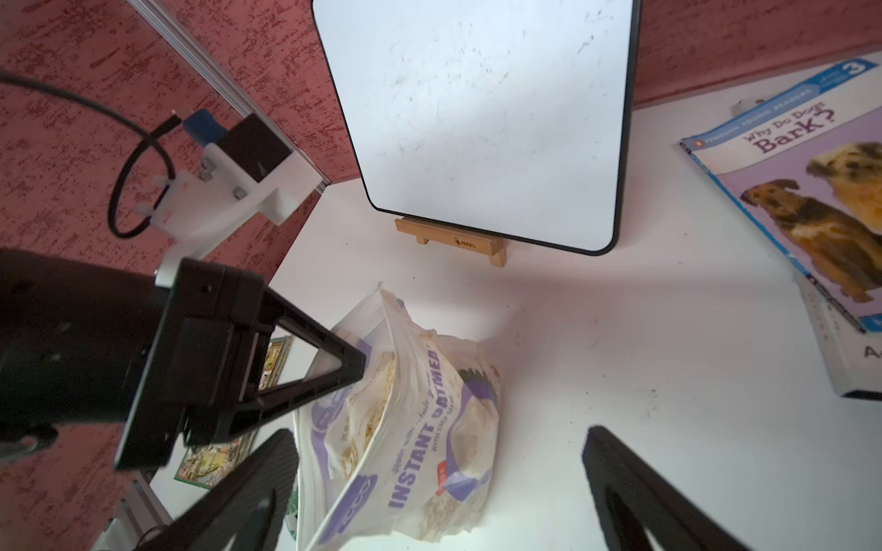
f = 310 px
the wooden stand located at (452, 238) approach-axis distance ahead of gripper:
13.1 inches
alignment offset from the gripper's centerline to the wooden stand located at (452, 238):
0.8 inches to the right, 2.6 inches down
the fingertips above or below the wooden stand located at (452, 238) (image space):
below
